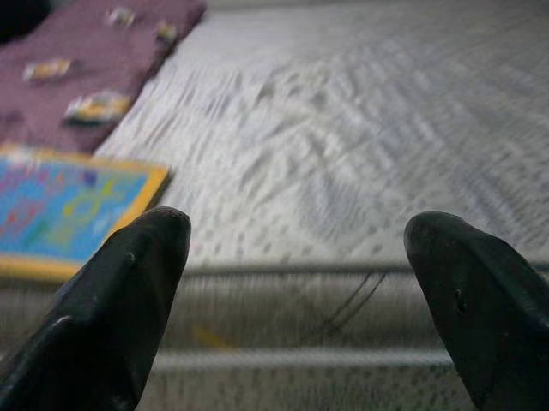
- From this vantage point, how far off is the book at x=60, y=210 (centimetres)?
- 30.8cm
- From this vantage point, how far off is the point at x=232, y=327 (centimetres)?
- 26.5cm
- From this vantage point, how far off is the point at x=219, y=171 (centimetres)?
- 37.8cm
- From this vantage point, how far off is the point at x=306, y=164 (centimetres)?
- 37.3cm
- From this vantage point, how far off is the point at x=525, y=196 (centimetres)?
- 30.5cm
- From this vantage point, how far off is the point at x=524, y=93 (centimetres)?
- 49.4cm
- How much distance separates the camera from the point at x=469, y=150 (centimetres)?
- 37.5cm
